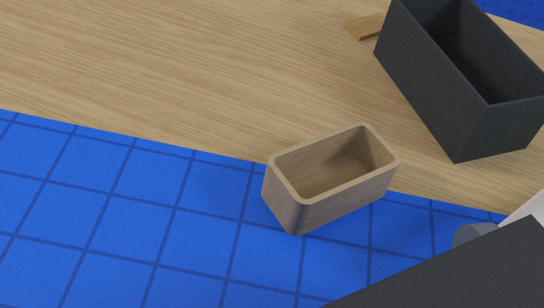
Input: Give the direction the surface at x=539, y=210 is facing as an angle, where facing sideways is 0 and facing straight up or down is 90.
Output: approximately 50°
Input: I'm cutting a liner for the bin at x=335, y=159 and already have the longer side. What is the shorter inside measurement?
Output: approximately 0.032 m
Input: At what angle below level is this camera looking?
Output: approximately 48°
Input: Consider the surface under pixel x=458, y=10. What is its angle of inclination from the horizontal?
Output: approximately 90°
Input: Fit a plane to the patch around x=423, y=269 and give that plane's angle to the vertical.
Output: approximately 90°
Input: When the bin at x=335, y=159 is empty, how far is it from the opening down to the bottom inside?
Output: approximately 0.026 m
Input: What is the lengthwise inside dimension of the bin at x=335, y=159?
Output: approximately 0.066 m
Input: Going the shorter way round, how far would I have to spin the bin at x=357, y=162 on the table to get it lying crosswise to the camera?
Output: approximately 32°
